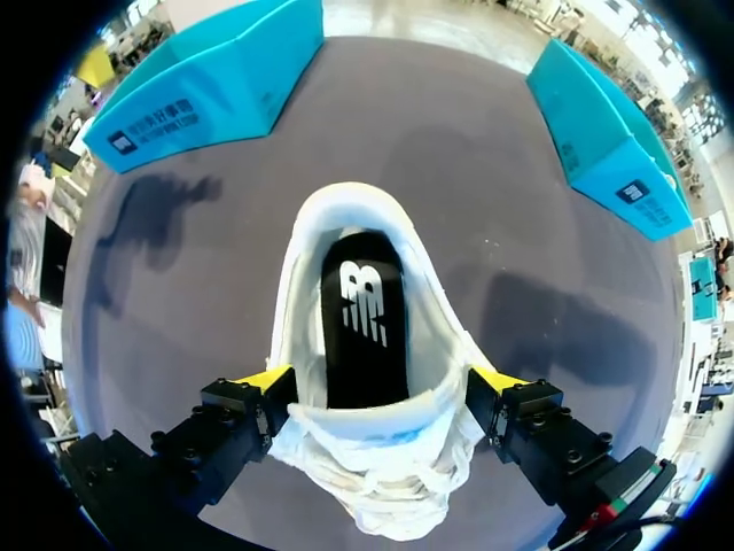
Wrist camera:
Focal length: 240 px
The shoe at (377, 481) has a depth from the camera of 4.3 in.
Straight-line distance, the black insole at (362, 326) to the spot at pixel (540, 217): 9.5 in.
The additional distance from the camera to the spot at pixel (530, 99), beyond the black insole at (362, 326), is 5.0 in.
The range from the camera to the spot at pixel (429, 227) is 8.7 in.
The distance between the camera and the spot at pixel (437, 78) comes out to 10.6 in.
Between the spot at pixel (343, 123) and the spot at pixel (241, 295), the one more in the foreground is the spot at pixel (241, 295).
